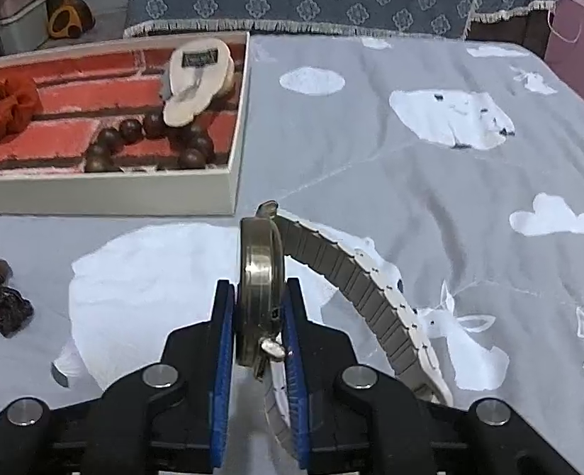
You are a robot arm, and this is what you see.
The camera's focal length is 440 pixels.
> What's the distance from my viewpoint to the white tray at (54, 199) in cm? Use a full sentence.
The distance between the lens and the white tray at (54, 199) is 25.1 cm.
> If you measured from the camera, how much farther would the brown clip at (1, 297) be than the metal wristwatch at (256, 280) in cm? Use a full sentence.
Relative to the camera, the brown clip at (1, 297) is deeper than the metal wristwatch at (256, 280) by 8.3 cm.
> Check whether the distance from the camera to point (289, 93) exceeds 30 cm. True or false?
True
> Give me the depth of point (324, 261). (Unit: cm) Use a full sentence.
The camera is separated from point (324, 261) by 14.6 cm.
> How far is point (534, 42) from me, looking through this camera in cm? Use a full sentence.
The camera is separated from point (534, 42) by 148.9 cm.
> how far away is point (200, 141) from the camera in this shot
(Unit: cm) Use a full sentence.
Point (200, 141) lies at roughly 29.2 cm from the camera.
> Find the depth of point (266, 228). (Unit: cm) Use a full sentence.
The camera is separated from point (266, 228) by 11.8 cm.
